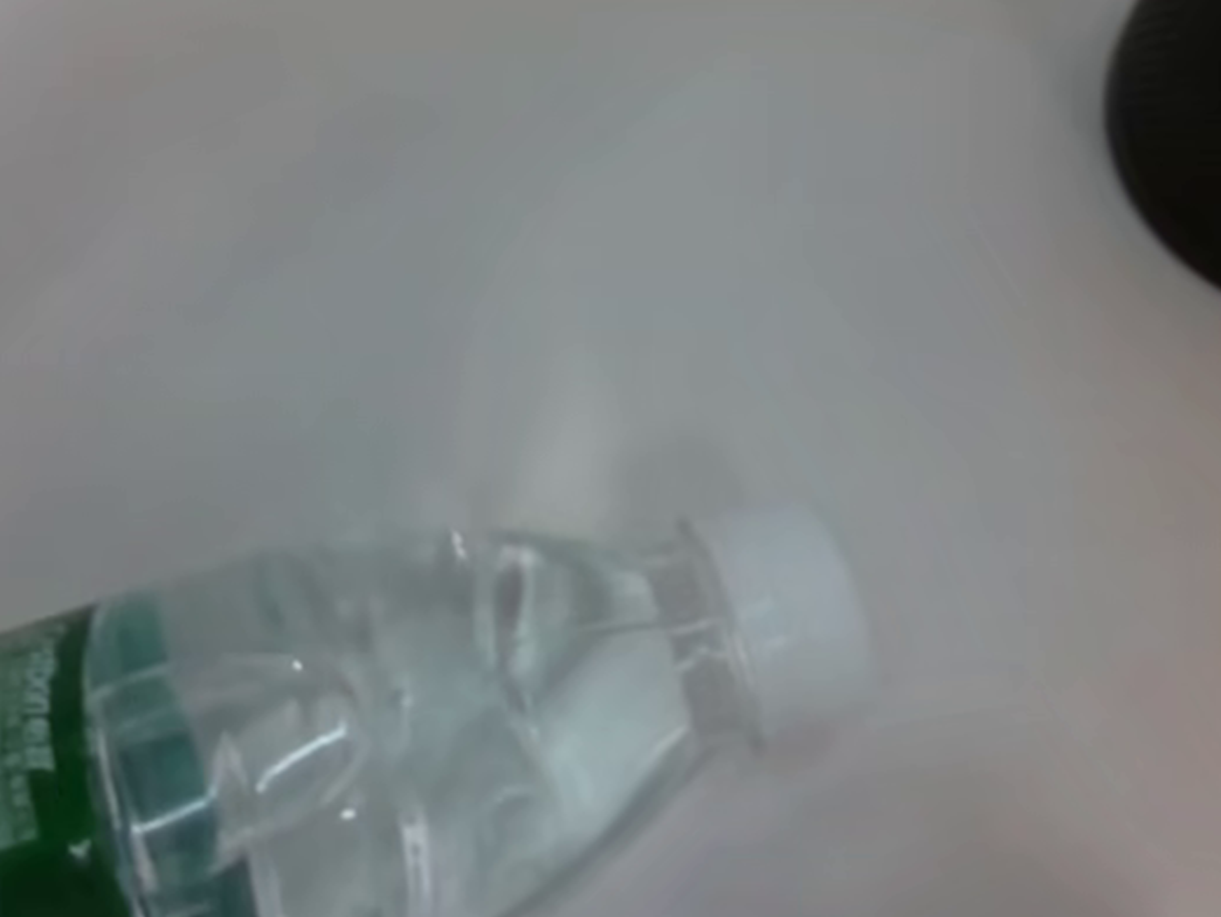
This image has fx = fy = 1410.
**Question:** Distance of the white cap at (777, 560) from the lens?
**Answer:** 22.8 cm

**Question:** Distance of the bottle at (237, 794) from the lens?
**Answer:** 17.3 cm

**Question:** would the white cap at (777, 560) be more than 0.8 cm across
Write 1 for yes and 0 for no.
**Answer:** 1

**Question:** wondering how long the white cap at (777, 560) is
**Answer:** 3.5 cm

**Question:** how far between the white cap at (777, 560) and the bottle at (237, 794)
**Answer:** 9.4 cm

